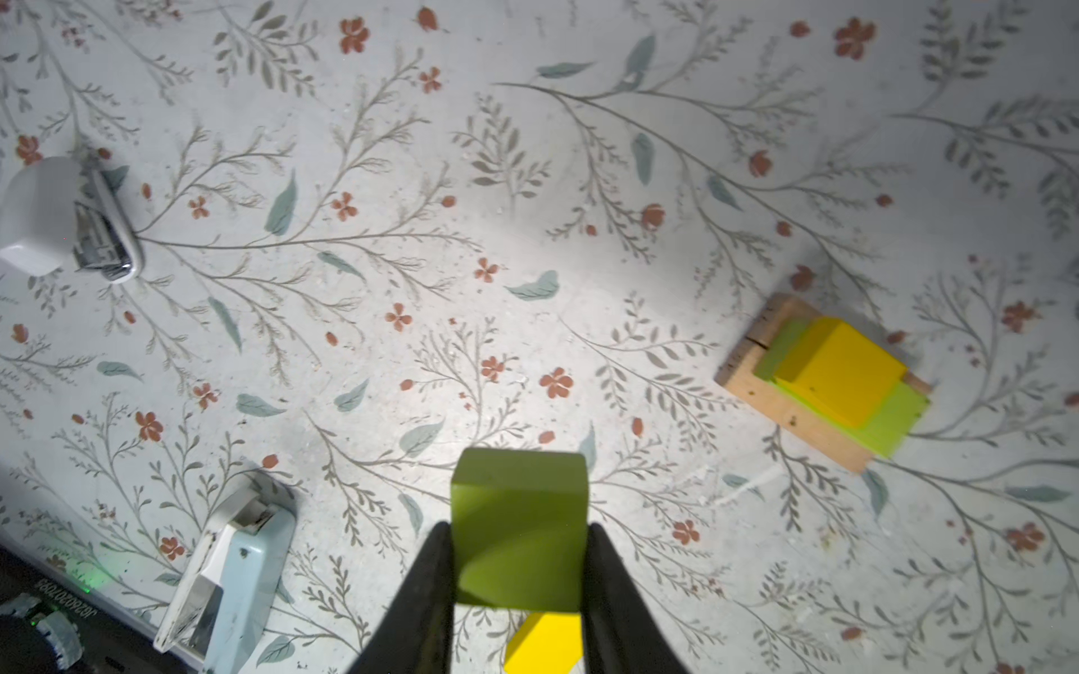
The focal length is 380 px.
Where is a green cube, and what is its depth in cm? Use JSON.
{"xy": [518, 495], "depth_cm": 8.0}
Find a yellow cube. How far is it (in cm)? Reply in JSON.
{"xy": [837, 370], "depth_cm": 14.6}
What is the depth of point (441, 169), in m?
0.197
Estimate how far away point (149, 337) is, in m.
0.229
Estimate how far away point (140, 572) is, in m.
0.253
